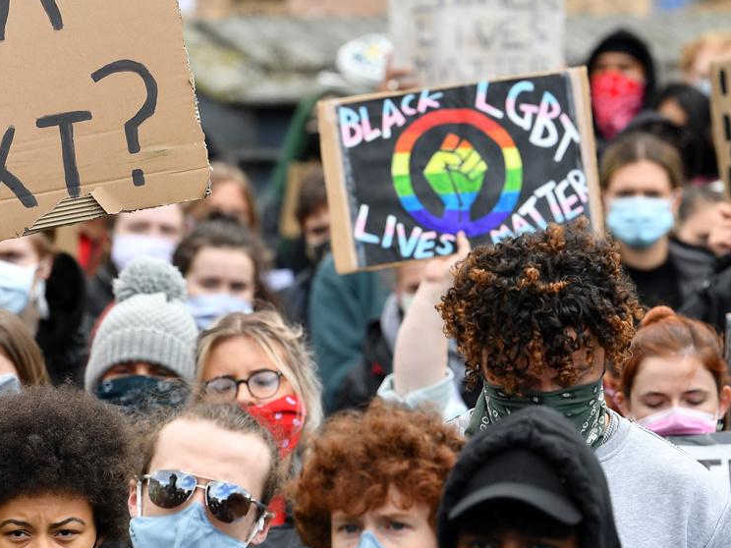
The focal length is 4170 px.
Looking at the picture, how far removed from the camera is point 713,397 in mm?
11151

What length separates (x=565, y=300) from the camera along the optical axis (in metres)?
8.60

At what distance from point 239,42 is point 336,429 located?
17926mm

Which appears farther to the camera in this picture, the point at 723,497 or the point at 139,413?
the point at 139,413

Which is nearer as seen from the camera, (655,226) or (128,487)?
(128,487)

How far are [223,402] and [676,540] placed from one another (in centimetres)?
220

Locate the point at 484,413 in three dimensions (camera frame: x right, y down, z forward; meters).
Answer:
(0.26, 0.30, 8.94)

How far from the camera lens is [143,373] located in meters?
12.3

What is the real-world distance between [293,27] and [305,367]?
15266 mm

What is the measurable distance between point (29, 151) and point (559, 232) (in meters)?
1.64

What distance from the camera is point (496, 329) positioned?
8652 millimetres

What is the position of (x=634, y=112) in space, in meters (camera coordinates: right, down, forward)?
(1.21, -0.73, 18.78)

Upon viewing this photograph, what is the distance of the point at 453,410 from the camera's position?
1122 cm

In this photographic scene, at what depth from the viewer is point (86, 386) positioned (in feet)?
40.9

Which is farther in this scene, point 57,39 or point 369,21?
point 369,21

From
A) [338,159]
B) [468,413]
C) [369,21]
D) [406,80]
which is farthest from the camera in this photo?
[369,21]

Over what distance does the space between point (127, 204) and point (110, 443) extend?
0.70m

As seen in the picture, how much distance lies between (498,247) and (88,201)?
4.80ft

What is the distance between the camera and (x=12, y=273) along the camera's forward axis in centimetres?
1365

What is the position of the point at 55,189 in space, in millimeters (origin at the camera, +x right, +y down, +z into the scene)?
(-748, -205, 10085)

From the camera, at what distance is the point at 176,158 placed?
10159mm

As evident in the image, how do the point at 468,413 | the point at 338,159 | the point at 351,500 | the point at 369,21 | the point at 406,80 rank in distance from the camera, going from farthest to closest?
the point at 369,21 → the point at 406,80 → the point at 338,159 → the point at 468,413 → the point at 351,500

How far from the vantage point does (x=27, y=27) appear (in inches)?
402
